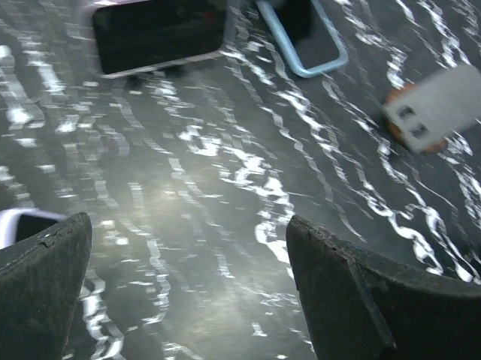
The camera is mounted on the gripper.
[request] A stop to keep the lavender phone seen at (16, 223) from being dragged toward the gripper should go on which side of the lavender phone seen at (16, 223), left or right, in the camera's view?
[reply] right
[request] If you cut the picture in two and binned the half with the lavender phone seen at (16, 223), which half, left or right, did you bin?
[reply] left
